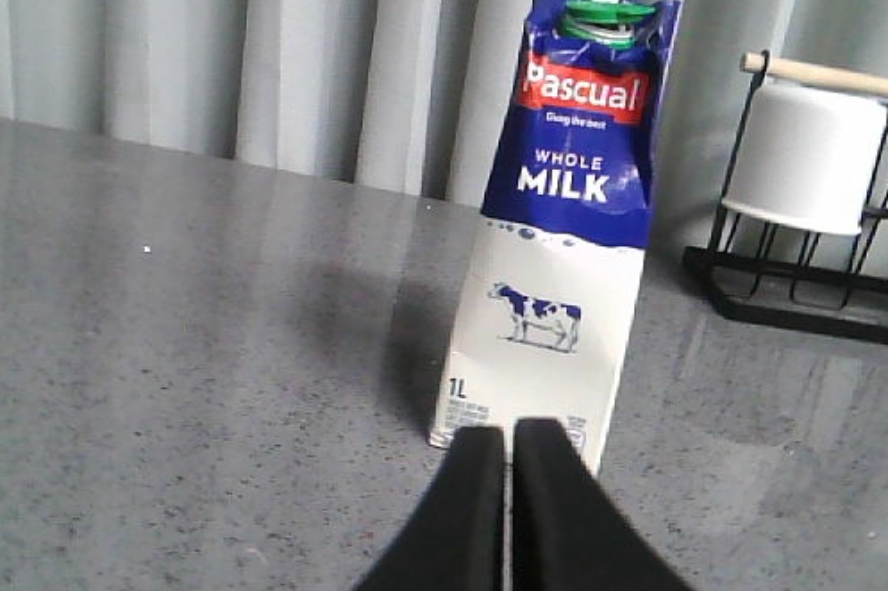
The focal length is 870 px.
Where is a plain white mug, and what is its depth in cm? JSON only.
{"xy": [812, 141], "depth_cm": 57.6}
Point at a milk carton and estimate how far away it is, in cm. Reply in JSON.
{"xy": [545, 313], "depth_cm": 35.2}
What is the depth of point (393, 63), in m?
0.756
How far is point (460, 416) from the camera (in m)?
0.373
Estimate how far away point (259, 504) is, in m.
0.320
